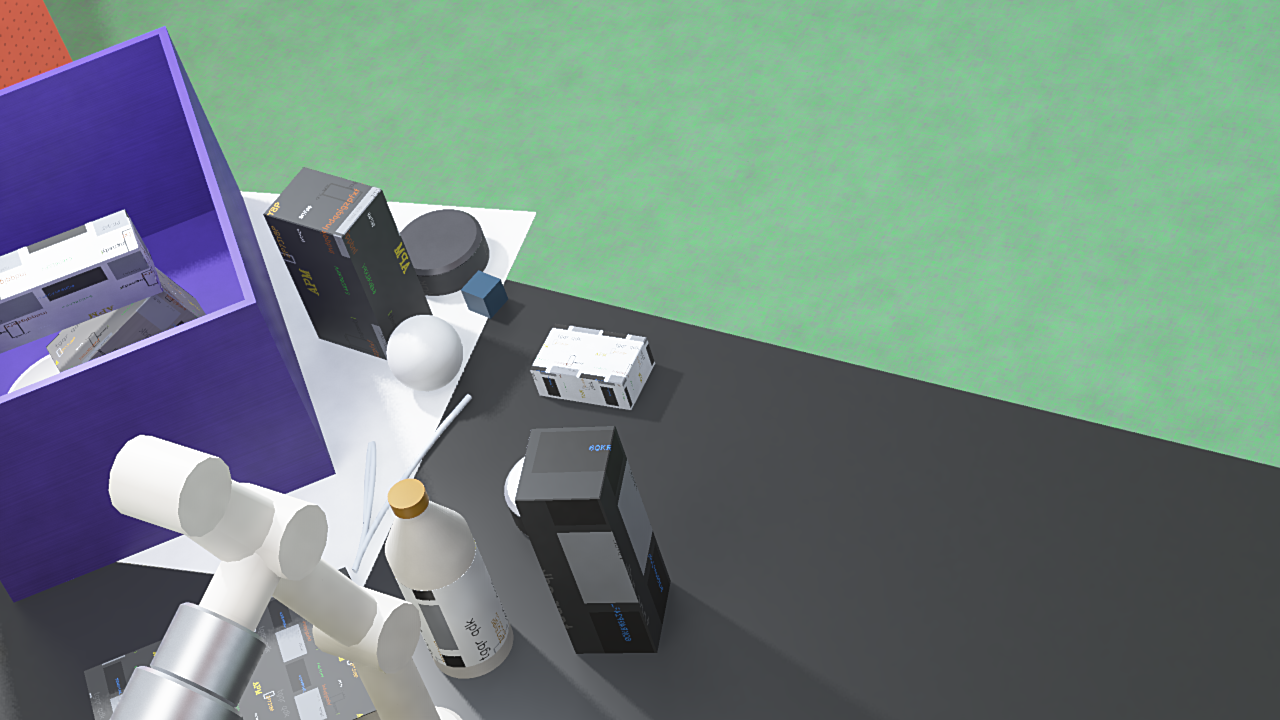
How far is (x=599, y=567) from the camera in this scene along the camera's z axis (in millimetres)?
2357

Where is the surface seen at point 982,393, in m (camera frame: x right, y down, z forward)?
(0.416, 0.041, 3.681)

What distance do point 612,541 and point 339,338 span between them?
511 millimetres

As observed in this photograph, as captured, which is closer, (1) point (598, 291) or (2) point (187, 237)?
(2) point (187, 237)

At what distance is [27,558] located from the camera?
260.2cm

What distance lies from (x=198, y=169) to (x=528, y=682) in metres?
0.705

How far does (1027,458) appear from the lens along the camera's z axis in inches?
97.61

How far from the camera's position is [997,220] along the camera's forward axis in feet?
12.710

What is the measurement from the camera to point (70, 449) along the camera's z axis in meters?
2.536

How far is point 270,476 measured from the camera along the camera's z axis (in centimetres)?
262.5

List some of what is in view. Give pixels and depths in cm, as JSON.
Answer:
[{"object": "cube", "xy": [484, 294], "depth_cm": 271.8}, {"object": "ball", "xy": [425, 353], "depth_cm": 264.1}]

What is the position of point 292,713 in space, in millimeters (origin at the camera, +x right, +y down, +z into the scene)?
(-280, 285, 2447)

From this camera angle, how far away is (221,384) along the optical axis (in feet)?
8.329

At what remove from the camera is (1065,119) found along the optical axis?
397.1 centimetres

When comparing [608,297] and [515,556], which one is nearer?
[515,556]

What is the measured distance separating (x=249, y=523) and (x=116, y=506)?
9.4cm

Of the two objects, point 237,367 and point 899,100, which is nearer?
point 237,367

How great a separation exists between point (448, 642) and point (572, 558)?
142 millimetres
